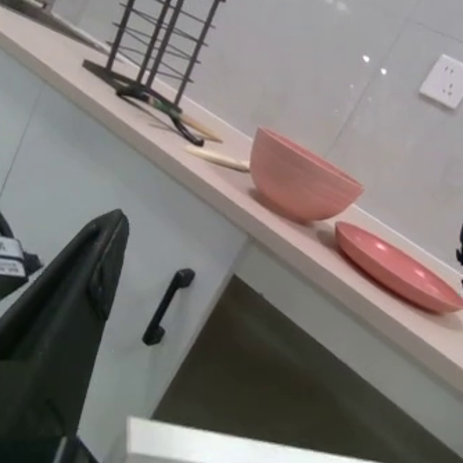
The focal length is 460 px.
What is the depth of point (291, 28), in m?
1.101
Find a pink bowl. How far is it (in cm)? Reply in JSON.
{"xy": [307, 189], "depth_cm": 47.8}
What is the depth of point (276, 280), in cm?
45.1
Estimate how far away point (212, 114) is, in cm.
121.8
